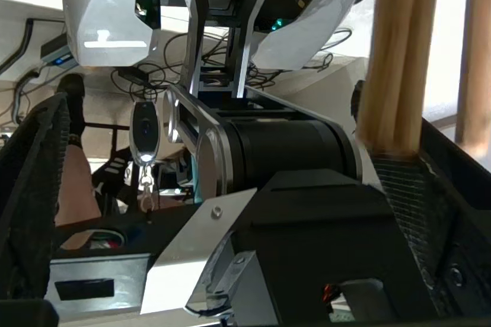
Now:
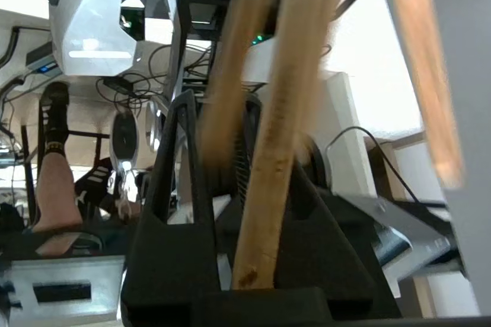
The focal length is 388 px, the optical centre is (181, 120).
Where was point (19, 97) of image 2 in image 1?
[35, 90]
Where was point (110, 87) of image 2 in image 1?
[125, 78]
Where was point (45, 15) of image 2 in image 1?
[59, 6]
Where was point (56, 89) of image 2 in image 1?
[71, 81]
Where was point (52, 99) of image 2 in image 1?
[67, 91]
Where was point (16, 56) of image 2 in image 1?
[30, 49]
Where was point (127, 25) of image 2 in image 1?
[143, 13]
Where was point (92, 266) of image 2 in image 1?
[116, 264]
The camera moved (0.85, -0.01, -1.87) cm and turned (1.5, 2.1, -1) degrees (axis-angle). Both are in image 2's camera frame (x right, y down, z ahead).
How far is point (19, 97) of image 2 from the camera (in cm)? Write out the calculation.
In image 1: (35, 90)
Lens distortion: small
Without the rotation = (35, 90) rotated by (-1.5, -2.1, 1) degrees = (19, 97)
Disparity in x = 19 - 19 = 0 px, too small to triangulate
Estimated depth ≈ 150.3 cm
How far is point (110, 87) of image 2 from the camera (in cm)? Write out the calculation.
In image 1: (125, 78)
Lens distortion: small
Without the rotation = (125, 78) rotated by (-1.5, -2.1, 1) degrees = (111, 87)
Disparity in x = 111 - 110 = 1 px, too small to triangulate
Estimated depth ≈ 145.5 cm
